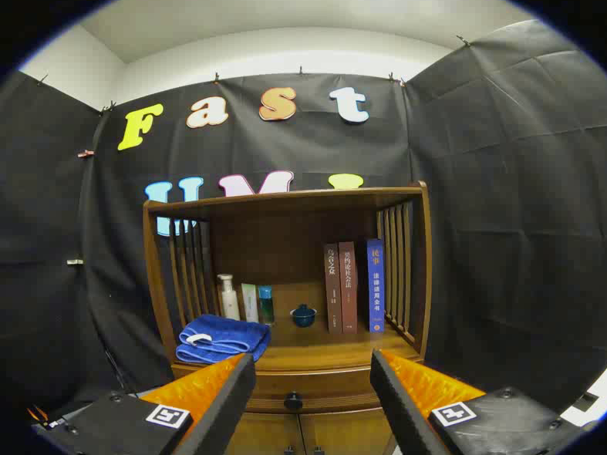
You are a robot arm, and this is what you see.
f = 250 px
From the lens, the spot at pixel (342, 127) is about 140 centimeters away.
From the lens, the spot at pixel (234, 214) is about 67 centimeters away.
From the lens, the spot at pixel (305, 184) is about 131 centimeters away.
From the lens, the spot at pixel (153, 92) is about 133 centimeters away.
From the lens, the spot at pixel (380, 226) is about 76 centimeters away.
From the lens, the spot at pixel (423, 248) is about 44 centimeters away.
